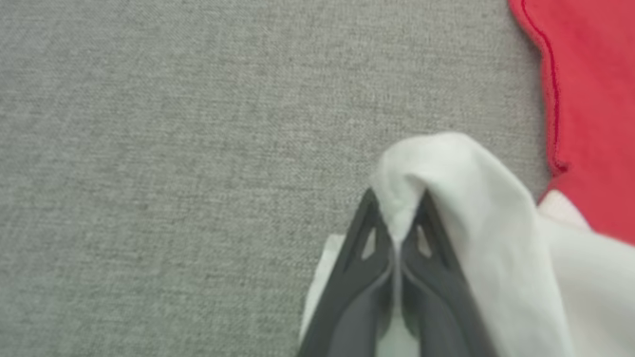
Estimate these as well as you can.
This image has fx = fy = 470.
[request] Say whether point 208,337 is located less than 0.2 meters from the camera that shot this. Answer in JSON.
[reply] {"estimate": true}
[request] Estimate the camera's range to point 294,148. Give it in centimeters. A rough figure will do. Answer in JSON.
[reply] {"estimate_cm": 13}
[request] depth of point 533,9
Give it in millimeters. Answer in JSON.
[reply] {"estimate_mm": 154}
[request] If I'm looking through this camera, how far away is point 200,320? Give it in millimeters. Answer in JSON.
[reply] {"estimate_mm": 109}
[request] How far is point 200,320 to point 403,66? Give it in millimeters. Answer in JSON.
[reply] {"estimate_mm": 93}
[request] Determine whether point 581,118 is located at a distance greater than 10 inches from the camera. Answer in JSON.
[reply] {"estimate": false}
